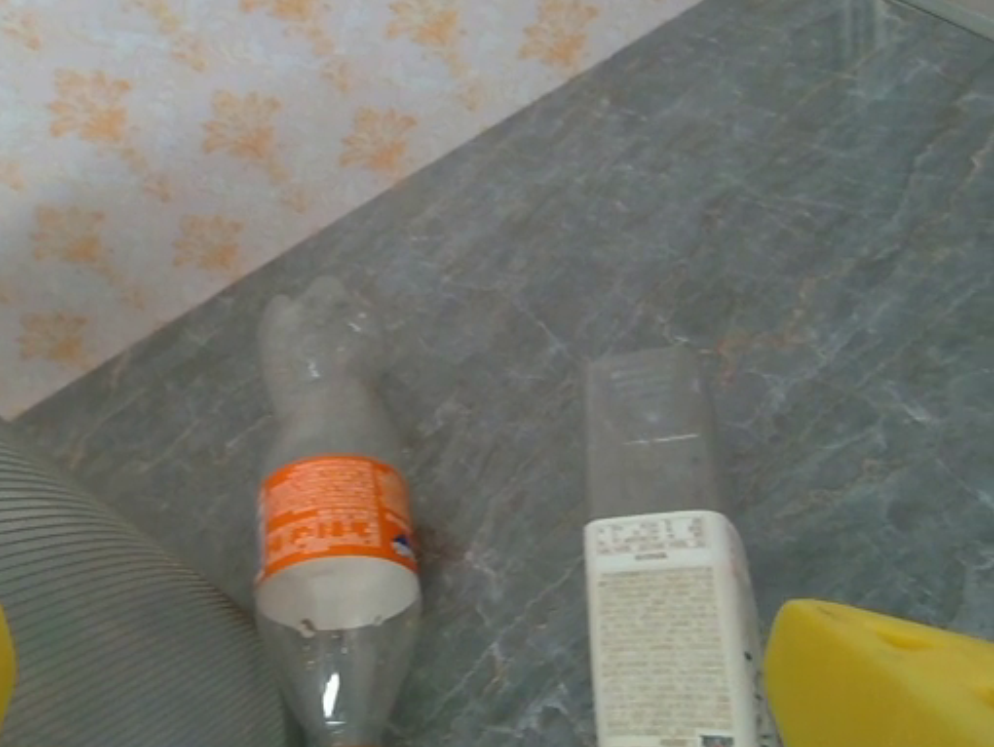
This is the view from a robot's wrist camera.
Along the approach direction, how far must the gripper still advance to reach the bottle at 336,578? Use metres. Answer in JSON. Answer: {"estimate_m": 0.163}
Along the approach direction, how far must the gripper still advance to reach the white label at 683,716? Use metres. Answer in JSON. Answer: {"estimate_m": 0.076}
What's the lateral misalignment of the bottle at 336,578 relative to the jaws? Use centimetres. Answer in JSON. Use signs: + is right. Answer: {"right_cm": -2.0}
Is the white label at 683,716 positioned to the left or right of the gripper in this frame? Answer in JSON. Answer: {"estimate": "right"}
